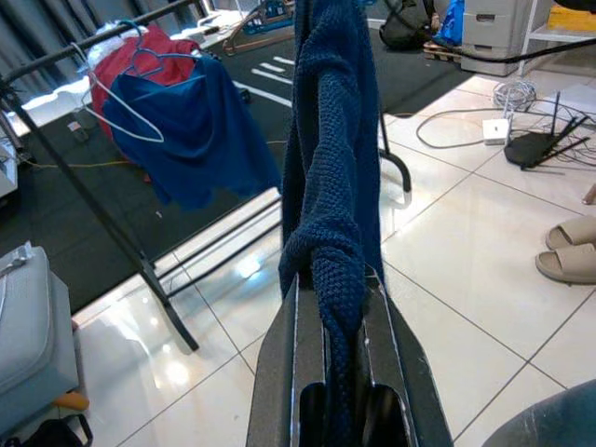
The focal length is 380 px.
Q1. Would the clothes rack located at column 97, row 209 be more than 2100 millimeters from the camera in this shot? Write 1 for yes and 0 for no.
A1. 0

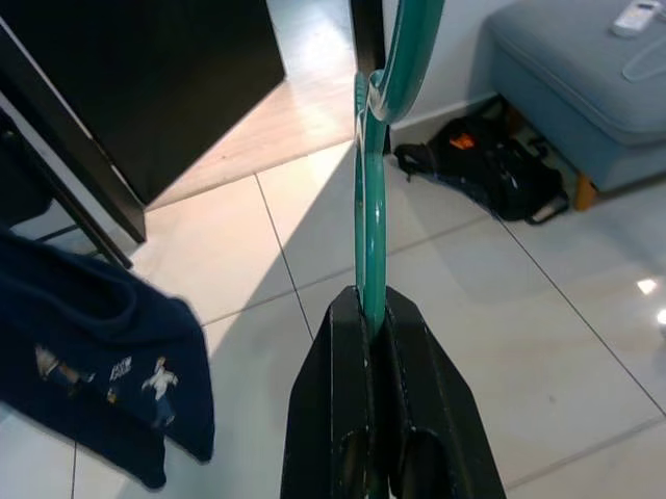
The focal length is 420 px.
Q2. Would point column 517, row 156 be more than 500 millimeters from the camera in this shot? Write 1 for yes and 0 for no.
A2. 1

